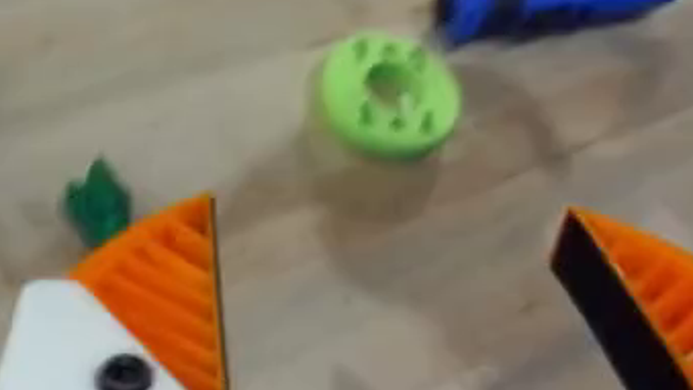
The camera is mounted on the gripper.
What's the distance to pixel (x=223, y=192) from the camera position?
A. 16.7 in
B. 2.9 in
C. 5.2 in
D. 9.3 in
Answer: A
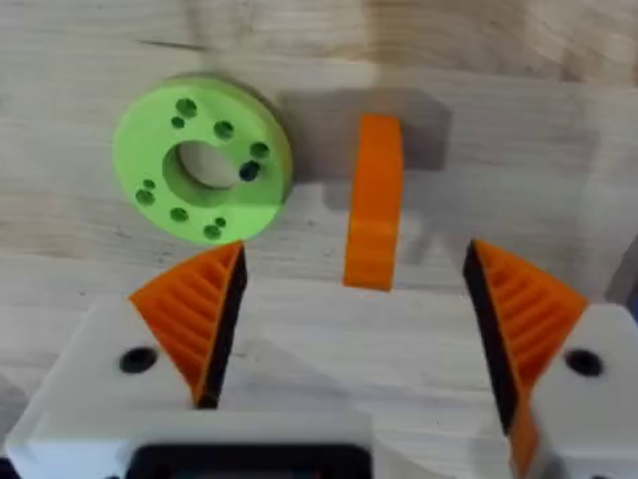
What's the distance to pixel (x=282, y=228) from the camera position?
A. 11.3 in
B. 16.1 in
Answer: A
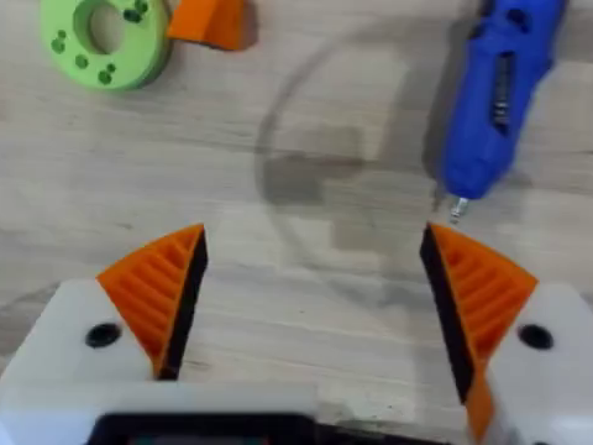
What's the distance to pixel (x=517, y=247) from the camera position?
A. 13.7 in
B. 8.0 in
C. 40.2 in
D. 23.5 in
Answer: A
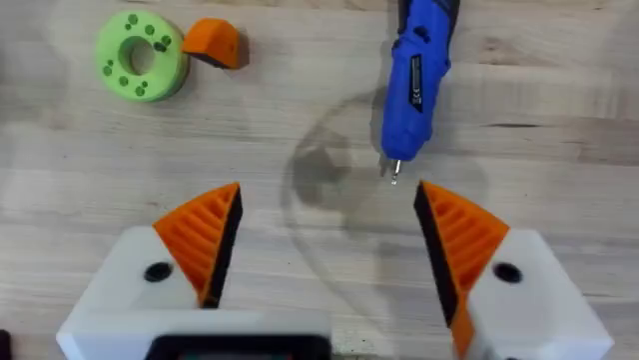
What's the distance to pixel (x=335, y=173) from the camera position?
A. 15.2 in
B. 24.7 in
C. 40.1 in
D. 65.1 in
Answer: A
